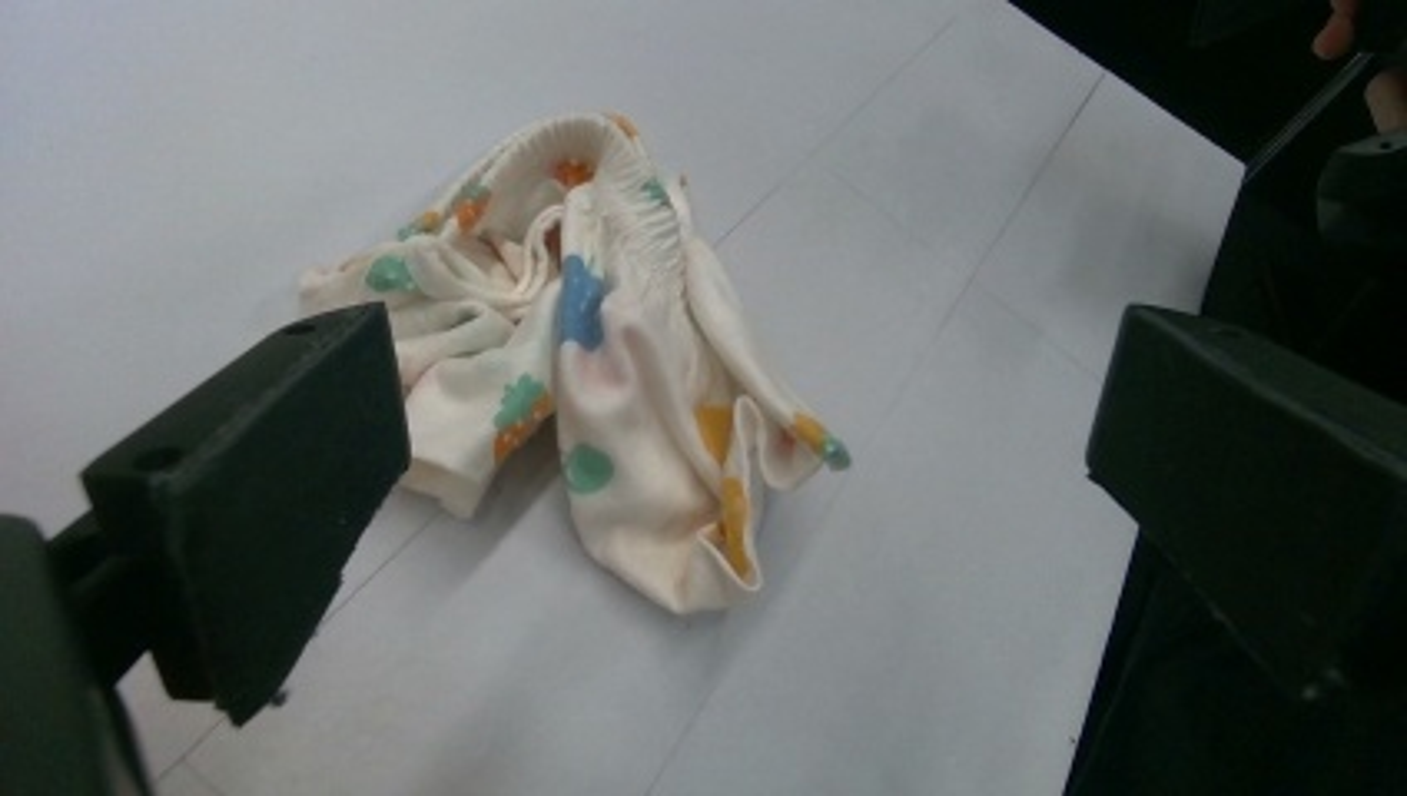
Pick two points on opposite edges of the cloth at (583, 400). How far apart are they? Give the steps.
Real size ~ 14.8 cm
Edges: (451, 186), (713, 609)
Apparent size = sqrt((713 - 451)**2 + (609 - 186)**2) = 498 px
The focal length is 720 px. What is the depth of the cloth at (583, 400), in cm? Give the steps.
Distance = focal length * real size / apparent size = 720 * 14.8 / 498 = 21.4 cm
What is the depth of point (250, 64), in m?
0.258
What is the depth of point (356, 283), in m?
0.202
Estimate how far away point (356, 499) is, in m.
0.080
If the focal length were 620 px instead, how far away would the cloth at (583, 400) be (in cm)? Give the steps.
Distance = focal length * real size / apparent size = 620 * 14.8 / 498 = 18.4 cm
